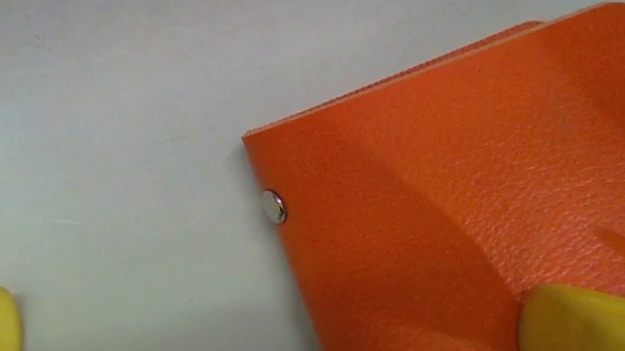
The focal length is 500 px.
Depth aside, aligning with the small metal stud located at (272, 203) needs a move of 0.1 cm right and 2.0 cm up.
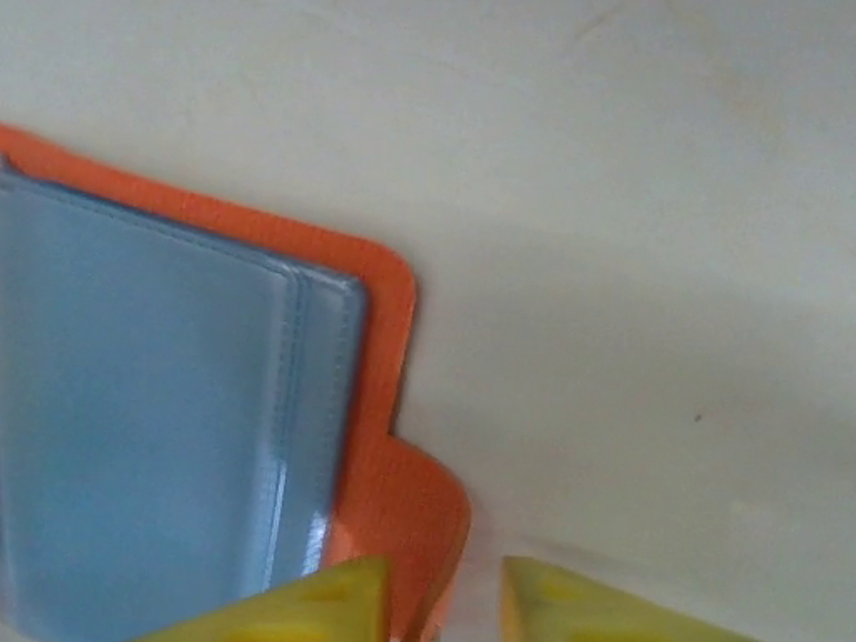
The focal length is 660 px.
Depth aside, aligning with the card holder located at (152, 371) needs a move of 4.6 cm left and 2.4 cm up.
